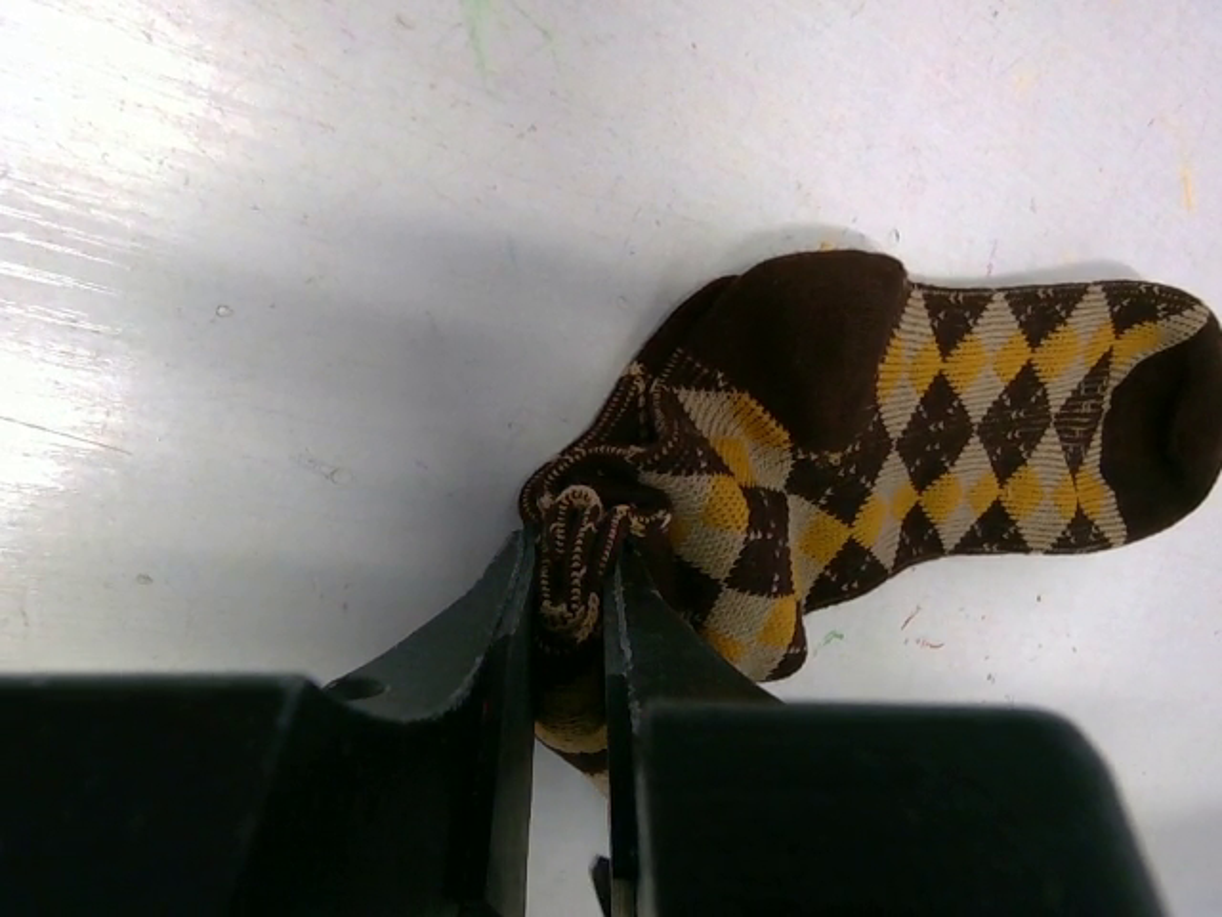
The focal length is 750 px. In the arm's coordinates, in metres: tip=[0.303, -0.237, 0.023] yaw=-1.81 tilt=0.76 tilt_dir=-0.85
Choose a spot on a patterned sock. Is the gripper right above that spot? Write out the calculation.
Patterned sock: pixel (833, 421)
Where the gripper would land: (551, 530)
Offset right in the image ≈ 0.059 m
Offset up in the image ≈ 0.023 m
Image right, in the arm's axes = (cos(yaw), sin(yaw)) = (cos(-1.81), sin(-1.81)) = (-0.237, -0.972)
Image up, in the arm's axes = (-sin(yaw), cos(yaw)) = (0.972, -0.237)
Move = offset right * image right + offset up * image up = 0.059 * (-0.237, -0.972) + 0.023 * (0.972, -0.237) = (0.008, -0.063) m
New position = tip + move = (0.303, -0.237) + (0.008, -0.063) = (0.311, -0.300) m
Distance to move = sqrt(0.008^2 + (-0.063)^2) = 0.064 m
Lined up (within 0.02 m)? 0.064 >= 0.02, so no
